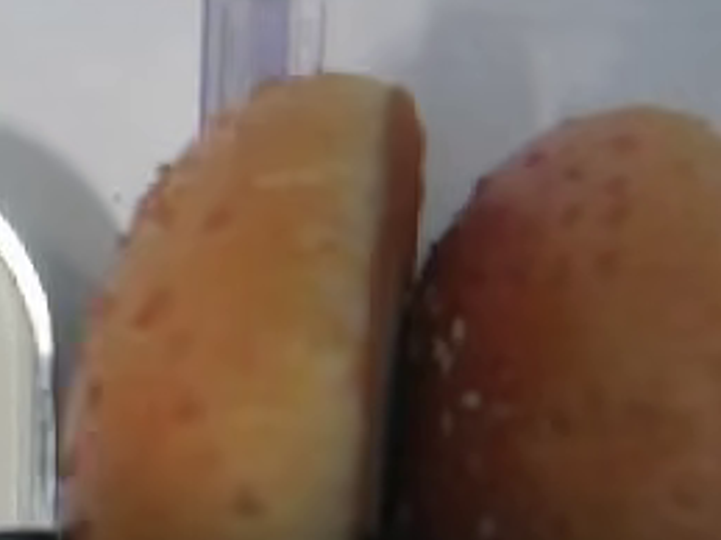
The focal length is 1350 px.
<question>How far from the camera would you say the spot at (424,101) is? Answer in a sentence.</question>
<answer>From the lens, the spot at (424,101) is about 20.5 centimetres away.</answer>
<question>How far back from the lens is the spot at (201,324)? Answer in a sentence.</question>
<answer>The estimated depth of the spot at (201,324) from the camera is 10.7 centimetres.</answer>
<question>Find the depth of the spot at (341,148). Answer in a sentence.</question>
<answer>The spot at (341,148) lies at roughly 11.9 centimetres from the camera.</answer>
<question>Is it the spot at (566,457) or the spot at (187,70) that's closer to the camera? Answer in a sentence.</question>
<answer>Of the spot at (566,457) and the spot at (187,70), the lower depth value goes to the spot at (566,457).</answer>
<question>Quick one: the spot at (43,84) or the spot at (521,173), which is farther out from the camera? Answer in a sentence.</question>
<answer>Between the spot at (521,173) and the spot at (43,84), the greater distance from the camera belongs to the spot at (43,84).</answer>
